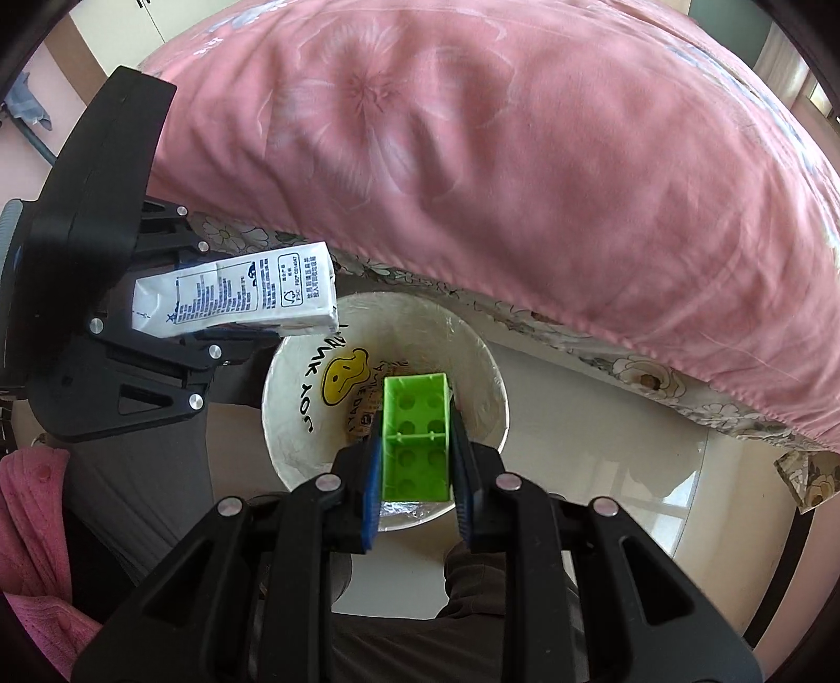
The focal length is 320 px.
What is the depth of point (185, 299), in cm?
13.4
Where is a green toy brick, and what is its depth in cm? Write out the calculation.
Position in the image: (415, 404)
Endpoints: (383, 438), (448, 437)
Size in pixels = √((448 - 383)² + (438 - 437)²) = 65 px
Physical size ≈ 2.1 cm
Distance = focal length × physical size / size in pixels = 320 × 2.1 / 65 = 10.3 cm
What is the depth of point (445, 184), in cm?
15.3
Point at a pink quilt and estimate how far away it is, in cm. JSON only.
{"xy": [581, 162], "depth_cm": 11.8}
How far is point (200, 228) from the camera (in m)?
0.31
